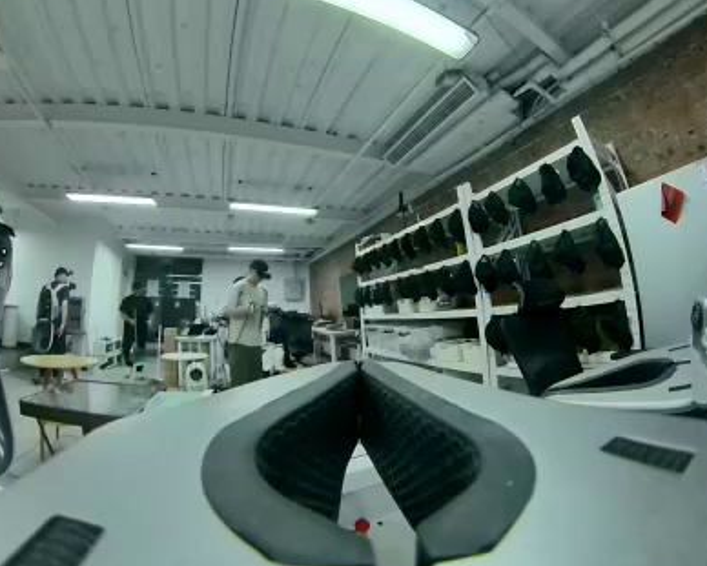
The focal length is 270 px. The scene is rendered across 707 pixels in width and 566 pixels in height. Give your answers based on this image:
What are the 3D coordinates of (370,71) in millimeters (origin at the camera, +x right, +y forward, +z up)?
(144, 1818, 1698)

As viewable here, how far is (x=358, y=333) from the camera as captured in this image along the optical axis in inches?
182.20

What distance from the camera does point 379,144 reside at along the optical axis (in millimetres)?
2877

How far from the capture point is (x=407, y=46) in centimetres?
156.5

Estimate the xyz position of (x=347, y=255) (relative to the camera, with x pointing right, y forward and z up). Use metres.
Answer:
(-0.126, 5.390, 0.532)

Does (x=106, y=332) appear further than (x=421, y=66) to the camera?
Yes

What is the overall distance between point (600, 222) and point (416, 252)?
1.652 m

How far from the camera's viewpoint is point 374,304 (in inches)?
131.38

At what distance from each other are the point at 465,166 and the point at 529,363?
7.828 ft

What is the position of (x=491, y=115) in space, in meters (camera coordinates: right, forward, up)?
(1.220, 1.965, 1.420)

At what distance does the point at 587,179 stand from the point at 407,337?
199.7cm

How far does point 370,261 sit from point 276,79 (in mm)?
2277

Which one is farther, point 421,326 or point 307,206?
point 307,206

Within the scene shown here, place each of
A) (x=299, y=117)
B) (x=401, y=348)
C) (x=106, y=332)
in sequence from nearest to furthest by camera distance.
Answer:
(x=299, y=117), (x=401, y=348), (x=106, y=332)

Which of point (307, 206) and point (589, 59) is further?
point (307, 206)

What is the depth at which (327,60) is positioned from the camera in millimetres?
1678

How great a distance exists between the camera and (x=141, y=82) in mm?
1562

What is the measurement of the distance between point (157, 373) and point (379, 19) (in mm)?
5702

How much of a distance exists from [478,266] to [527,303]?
76.4 centimetres

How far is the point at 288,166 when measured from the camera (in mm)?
3278

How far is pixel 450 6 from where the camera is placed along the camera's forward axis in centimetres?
119.3

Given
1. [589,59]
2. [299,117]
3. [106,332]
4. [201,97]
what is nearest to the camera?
[589,59]

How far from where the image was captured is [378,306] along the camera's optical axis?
3.428 metres
